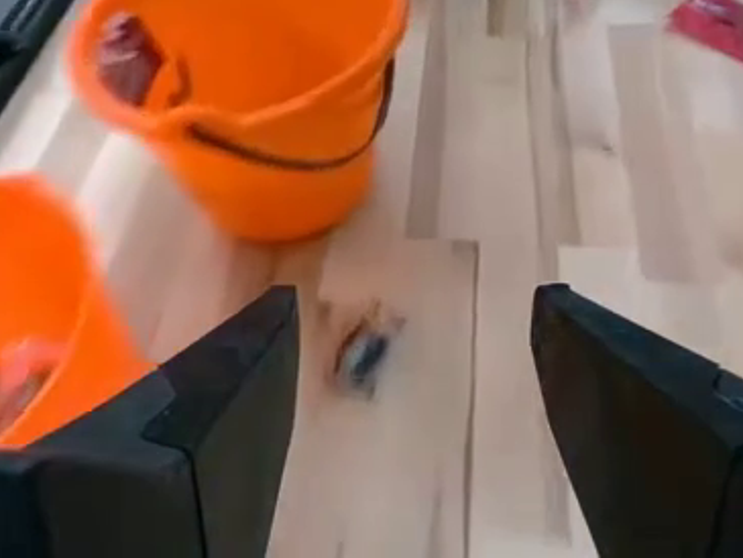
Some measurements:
- fingertip-to-tiny dark candy seen at (363, 349) distance: 24.0 centimetres
- end effector tip to the red packet seen at (125, 56) distance: 29.7 centimetres
